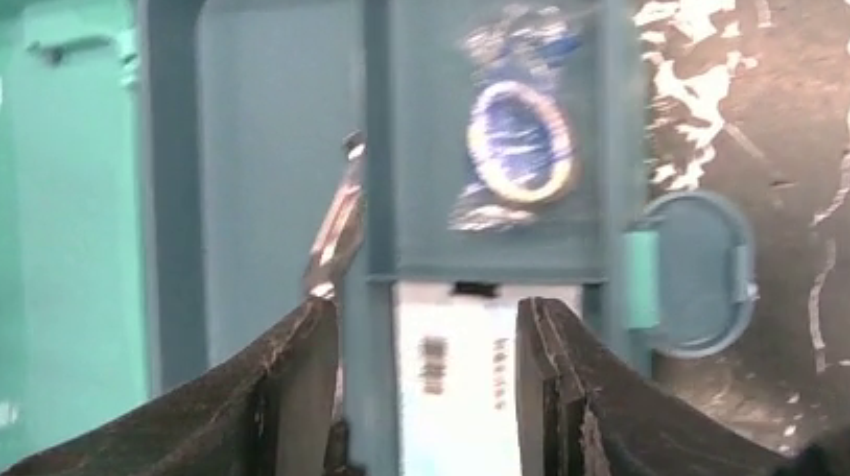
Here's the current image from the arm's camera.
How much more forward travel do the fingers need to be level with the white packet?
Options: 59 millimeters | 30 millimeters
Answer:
30 millimeters
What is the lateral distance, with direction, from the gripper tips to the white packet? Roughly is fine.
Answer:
5 millimeters right.
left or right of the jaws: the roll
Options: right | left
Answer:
right
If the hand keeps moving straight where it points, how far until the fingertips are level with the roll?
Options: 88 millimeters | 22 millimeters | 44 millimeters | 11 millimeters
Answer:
88 millimeters
